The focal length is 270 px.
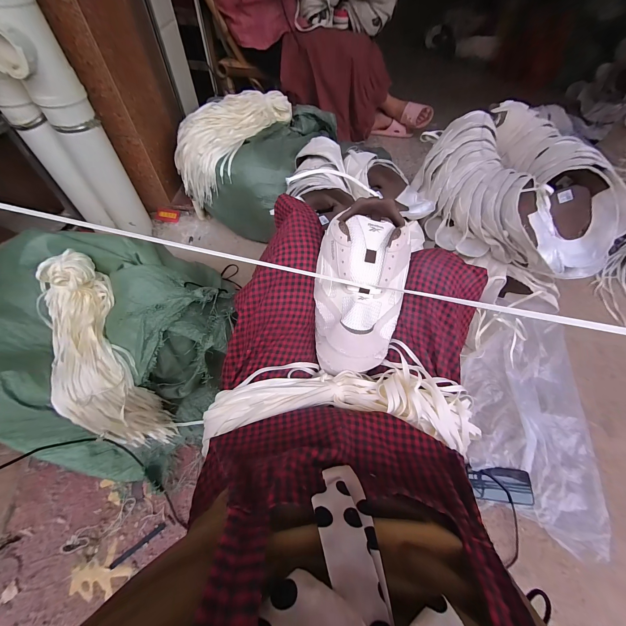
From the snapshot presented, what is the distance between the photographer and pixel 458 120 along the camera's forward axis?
2.225ft

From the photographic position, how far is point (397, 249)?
39.3cm

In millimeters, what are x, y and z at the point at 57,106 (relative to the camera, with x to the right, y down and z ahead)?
(-627, -506, 669)

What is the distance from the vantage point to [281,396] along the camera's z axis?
0.390m

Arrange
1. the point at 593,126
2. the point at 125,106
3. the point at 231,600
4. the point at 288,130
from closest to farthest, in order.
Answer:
the point at 231,600
the point at 125,106
the point at 288,130
the point at 593,126

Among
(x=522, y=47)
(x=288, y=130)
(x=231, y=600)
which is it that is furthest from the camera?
(x=522, y=47)

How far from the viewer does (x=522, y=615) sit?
173 mm

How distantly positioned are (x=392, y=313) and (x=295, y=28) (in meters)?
1.160

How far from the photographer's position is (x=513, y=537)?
2.130 ft

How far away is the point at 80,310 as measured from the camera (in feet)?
2.070

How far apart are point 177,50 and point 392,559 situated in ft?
4.999

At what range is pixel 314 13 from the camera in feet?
3.305

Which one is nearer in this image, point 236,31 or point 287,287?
point 287,287

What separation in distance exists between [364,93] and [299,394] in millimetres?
1255

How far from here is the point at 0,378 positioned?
1.801ft

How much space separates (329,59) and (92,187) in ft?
3.118

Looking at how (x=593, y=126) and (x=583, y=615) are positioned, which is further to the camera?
(x=593, y=126)

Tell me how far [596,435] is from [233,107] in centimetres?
143.4

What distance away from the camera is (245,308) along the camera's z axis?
44.3 cm

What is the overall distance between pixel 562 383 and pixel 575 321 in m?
0.648

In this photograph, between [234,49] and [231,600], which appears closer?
[231,600]

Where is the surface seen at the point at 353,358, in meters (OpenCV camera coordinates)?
(0.061, 0.069, 0.413)

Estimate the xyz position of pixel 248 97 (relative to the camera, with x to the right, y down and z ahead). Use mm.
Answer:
(-209, -695, 881)
